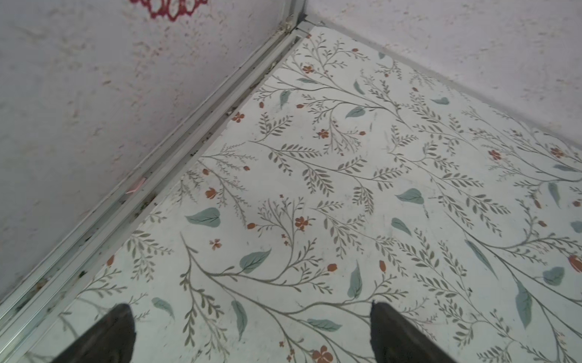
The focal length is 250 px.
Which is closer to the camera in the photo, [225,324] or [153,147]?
[225,324]

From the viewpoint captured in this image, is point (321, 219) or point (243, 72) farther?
point (243, 72)

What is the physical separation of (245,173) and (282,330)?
144mm

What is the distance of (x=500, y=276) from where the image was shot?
283 mm

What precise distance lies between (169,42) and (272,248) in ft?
0.743

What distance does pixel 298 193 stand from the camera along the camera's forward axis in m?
0.274

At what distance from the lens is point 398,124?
13.77 inches

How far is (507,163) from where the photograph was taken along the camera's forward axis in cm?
35.6

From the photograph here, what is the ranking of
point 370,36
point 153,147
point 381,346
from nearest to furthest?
point 381,346 → point 153,147 → point 370,36

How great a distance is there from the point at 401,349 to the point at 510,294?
0.265 metres

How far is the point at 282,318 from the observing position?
0.715 feet

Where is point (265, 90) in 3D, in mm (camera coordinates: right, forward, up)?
(-36, 330, 114)

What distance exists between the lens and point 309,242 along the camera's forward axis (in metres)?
0.253

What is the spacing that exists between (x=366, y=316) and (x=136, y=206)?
0.239 metres

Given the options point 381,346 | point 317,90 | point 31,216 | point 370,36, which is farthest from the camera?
point 370,36

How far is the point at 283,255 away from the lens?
0.241 meters

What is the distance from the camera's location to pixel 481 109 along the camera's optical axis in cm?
39.5

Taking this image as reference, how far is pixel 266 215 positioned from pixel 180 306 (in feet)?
0.352

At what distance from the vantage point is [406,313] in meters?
0.245

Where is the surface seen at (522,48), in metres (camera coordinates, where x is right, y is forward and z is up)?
(0.307, 0.384, 0.168)

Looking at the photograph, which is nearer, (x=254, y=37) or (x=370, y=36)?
(x=254, y=37)

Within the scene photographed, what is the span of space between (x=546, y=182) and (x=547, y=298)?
0.141m

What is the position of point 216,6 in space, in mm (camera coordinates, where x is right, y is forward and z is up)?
(-91, 286, 197)
